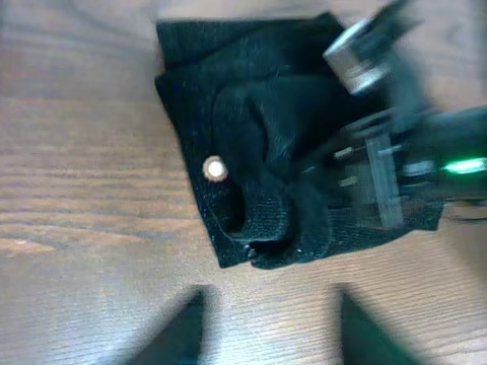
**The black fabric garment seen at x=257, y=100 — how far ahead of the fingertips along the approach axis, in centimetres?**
~25.6 centimetres

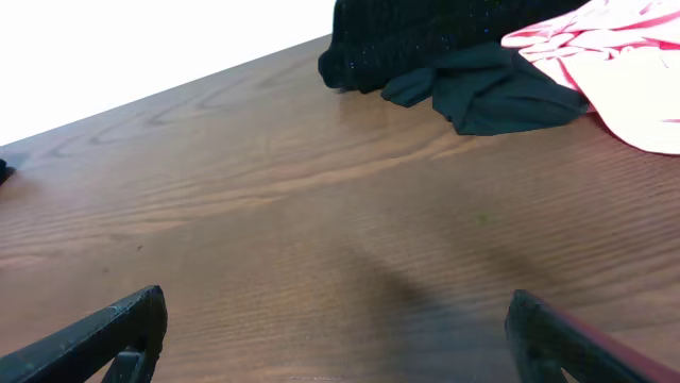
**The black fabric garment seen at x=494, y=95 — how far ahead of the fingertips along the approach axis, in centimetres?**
~25.8 centimetres

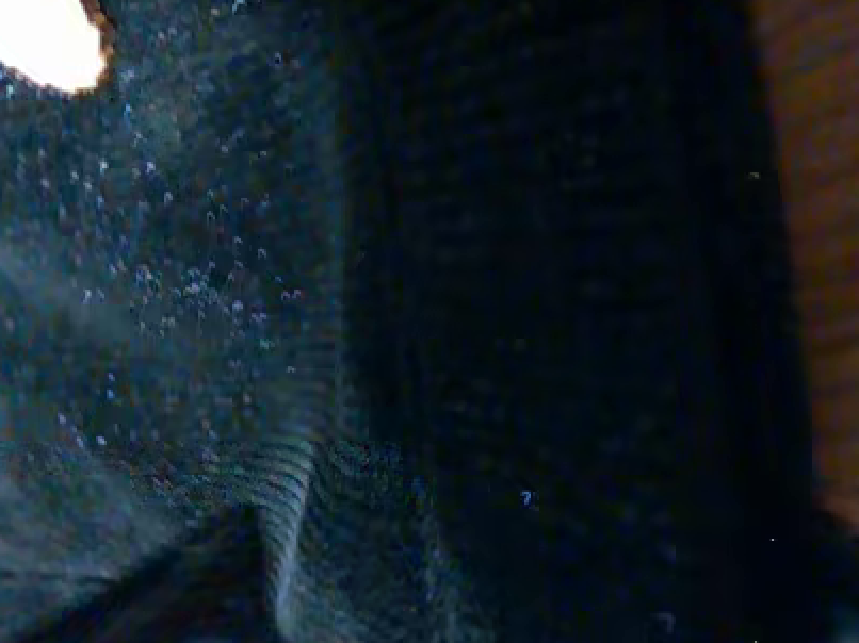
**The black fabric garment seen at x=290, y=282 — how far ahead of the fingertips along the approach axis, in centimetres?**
~2.4 centimetres

